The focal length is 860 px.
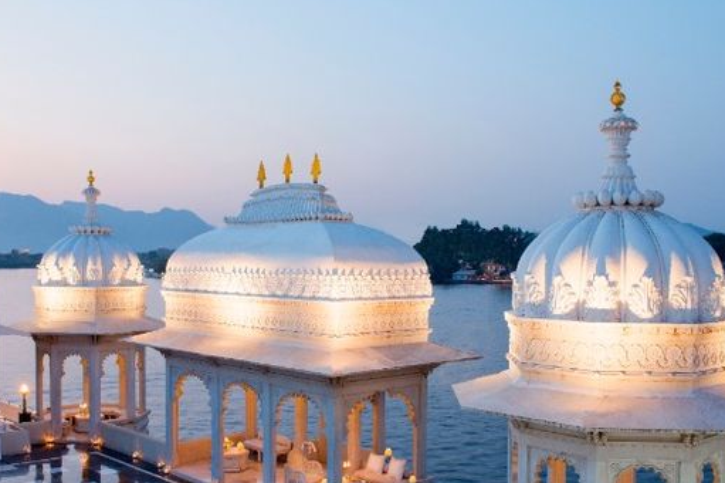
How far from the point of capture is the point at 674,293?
916cm

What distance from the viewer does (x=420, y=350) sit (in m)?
14.3

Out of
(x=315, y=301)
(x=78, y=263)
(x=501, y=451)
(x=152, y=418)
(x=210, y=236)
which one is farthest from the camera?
(x=152, y=418)

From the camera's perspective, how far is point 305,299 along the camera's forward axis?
13.7 m

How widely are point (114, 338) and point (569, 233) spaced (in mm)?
12529

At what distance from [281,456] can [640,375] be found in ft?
32.5

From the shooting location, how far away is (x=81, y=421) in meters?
19.6

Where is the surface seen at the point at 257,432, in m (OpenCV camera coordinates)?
(-2.29, 4.17, 18.61)

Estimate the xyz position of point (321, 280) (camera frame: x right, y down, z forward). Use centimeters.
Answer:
(-65, 62, 1357)

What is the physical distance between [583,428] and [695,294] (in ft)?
6.26

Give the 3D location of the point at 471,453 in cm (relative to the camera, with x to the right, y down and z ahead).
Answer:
(347, 674, 2736)

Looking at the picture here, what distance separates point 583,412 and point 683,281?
174cm

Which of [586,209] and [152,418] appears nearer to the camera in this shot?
[586,209]

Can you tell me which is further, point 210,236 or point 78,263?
point 78,263

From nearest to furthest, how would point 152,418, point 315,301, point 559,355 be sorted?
point 559,355, point 315,301, point 152,418

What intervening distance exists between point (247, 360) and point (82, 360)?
8.07 m

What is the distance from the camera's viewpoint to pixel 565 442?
369 inches

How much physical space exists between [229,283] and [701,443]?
871cm

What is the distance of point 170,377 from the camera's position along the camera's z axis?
54.1 ft

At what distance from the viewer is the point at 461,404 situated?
9.96m

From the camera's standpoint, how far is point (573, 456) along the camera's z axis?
9.32 metres

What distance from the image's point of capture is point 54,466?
16.8 m

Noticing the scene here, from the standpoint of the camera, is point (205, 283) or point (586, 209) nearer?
point (586, 209)
